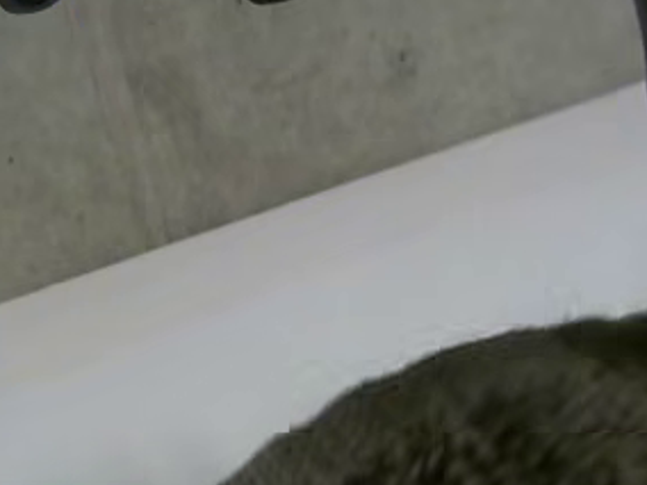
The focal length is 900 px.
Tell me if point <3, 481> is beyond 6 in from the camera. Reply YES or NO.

YES

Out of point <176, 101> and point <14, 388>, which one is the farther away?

point <176, 101>

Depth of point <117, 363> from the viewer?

17.9 in

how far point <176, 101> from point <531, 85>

11.6 in

